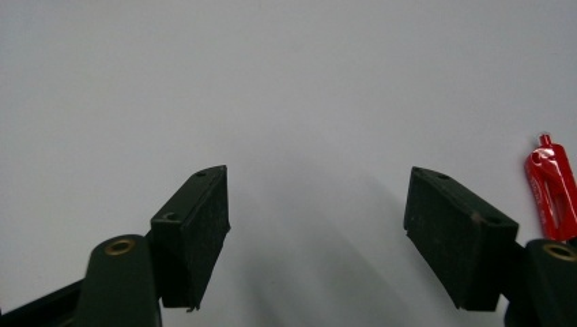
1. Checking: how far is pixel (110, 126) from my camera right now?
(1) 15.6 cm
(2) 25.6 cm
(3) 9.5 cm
1
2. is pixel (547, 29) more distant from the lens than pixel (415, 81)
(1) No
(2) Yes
2
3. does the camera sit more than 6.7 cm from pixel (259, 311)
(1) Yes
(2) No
1
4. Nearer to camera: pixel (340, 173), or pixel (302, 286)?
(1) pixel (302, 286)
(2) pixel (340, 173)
1
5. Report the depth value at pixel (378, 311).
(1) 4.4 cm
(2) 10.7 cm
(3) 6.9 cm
2
